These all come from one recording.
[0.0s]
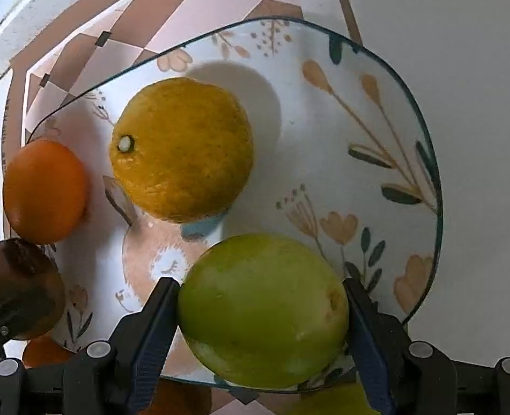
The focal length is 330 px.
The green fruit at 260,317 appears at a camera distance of 8.4 cm.
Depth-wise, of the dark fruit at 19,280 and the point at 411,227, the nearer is the point at 411,227.
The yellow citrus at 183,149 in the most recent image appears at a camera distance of 10.5 cm.
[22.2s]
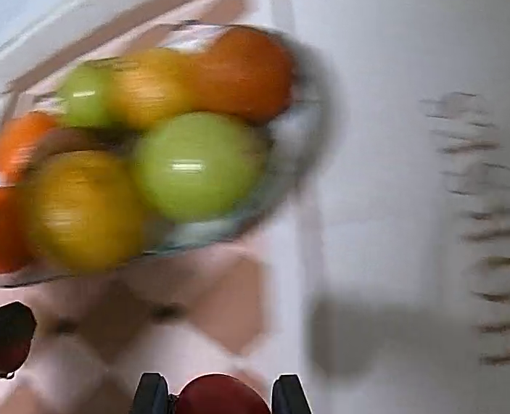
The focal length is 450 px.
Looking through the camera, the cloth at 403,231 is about 20.3 cm away.
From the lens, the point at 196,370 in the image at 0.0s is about 14.1 cm away.
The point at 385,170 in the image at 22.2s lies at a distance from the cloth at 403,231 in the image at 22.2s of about 3.4 cm.
